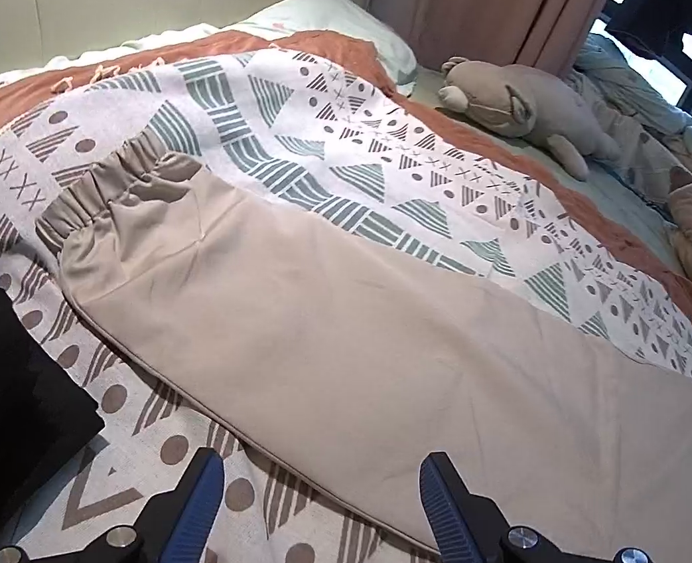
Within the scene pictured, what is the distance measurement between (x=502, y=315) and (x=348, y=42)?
0.645 metres

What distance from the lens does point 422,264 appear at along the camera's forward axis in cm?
35.6

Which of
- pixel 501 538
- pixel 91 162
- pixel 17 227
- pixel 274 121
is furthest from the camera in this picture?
pixel 274 121

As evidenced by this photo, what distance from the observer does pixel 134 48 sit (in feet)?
1.530

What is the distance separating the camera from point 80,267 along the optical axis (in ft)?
0.718

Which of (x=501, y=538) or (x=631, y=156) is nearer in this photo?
(x=501, y=538)

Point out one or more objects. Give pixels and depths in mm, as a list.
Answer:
- patterned bedspread [360, 103]: 574 mm
- gathered elastic cuff [101, 190]: 245 mm

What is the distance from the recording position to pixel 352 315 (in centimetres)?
28.3

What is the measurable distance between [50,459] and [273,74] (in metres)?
0.439

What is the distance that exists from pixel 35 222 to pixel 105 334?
10.4cm

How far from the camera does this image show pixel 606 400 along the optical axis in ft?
1.005

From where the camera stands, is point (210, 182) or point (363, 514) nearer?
point (363, 514)

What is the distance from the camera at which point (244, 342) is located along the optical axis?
23.6 centimetres

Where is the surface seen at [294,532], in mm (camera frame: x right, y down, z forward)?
(-23, 115, 162)

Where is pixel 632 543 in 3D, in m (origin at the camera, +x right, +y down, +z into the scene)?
(0.215, 0.173, 0.195)

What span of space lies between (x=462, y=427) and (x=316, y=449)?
0.320ft

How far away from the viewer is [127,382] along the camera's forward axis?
0.624ft

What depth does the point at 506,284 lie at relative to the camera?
0.377m
